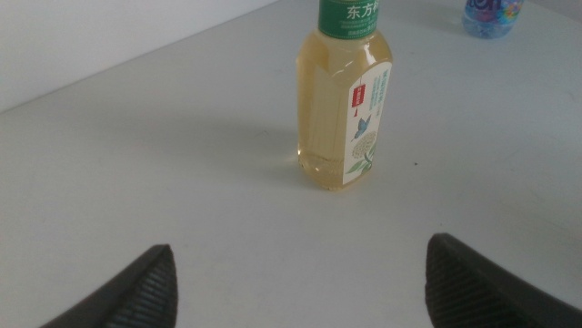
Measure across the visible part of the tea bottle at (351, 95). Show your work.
Actual size ≈ 6.8 cm
Opposite edges: (297, 95), (386, 95)
Size in the image = 386 - 297 = 89 px
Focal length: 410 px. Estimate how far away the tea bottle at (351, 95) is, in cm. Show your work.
Distance from the camera = focal length × actual size / size in the image = 410 × 6.8 / 89 = 31.3 cm
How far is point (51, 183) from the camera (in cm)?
40.5
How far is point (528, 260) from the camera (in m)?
0.33
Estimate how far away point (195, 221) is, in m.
0.37
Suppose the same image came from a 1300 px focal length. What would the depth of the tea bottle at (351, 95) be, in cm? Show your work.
Distance from the camera = focal length × actual size / size in the image = 1300 × 6.8 / 89 = 99.3 cm
